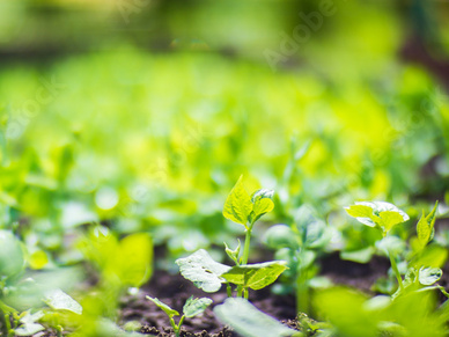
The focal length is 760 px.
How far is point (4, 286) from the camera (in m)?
0.694
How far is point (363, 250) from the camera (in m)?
0.779
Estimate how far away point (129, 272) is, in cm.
66.7
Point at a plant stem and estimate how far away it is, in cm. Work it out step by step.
Location: (301, 286)
Endpoints: (299, 250), (304, 313)
Size in pixels = √((304 − 299)² + (313 − 250)²) = 63 px
Physical size ≈ 6.0 cm
Distance from the camera = focal length × physical size ÷ size in pixels = 760 × 6.0 ÷ 63 = 72.4 cm
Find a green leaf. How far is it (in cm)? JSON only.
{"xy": [252, 322], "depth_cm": 60.5}
